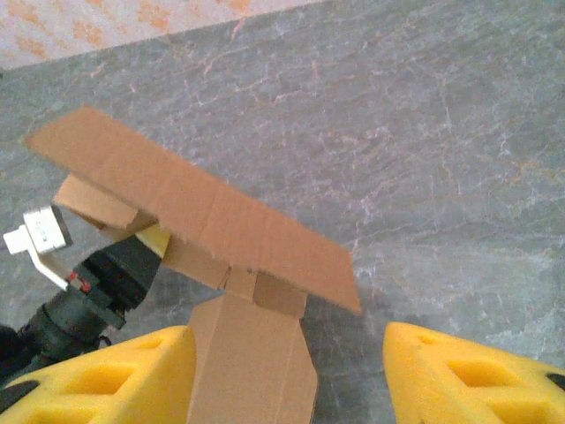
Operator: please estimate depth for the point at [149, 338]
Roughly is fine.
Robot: 82 millimetres.
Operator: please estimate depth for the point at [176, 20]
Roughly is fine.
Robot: 538 millimetres.
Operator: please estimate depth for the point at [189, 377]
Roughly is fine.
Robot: 90 millimetres.
